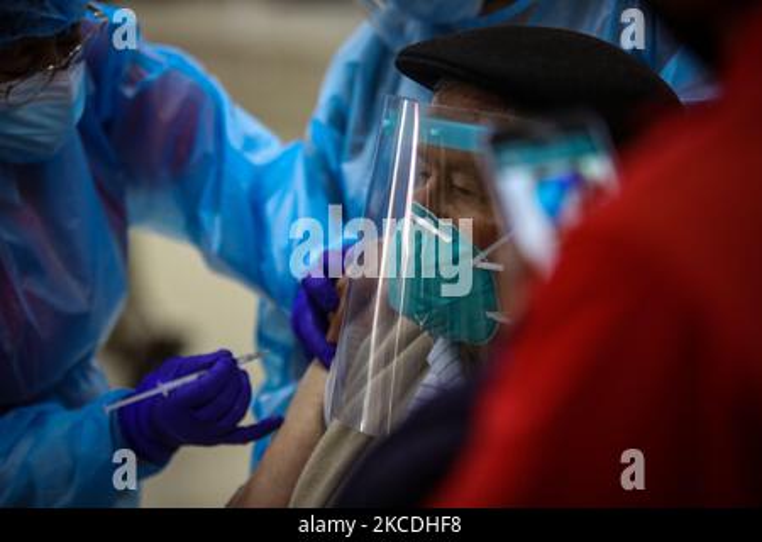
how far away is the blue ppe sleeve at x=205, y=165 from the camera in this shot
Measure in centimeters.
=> 157.0
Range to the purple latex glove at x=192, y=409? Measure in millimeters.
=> 1325
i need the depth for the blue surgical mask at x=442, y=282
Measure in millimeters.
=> 1148
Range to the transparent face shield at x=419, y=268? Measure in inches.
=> 45.1
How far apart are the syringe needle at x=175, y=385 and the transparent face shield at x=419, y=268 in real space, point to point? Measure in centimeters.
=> 28.2
